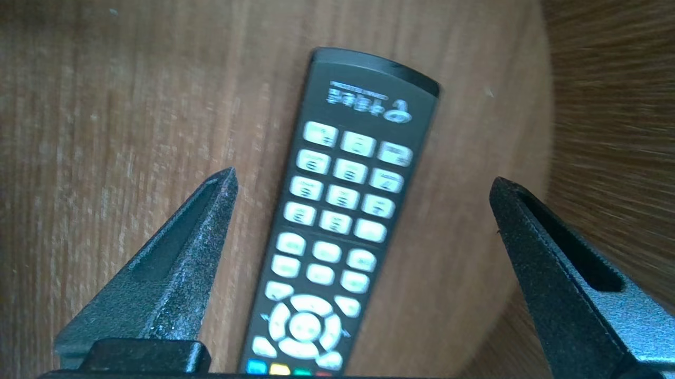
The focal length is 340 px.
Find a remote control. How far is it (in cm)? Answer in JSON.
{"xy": [369, 100], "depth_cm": 12.2}
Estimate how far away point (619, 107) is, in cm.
11.9
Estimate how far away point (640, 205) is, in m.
0.113
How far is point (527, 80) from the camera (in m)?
0.147
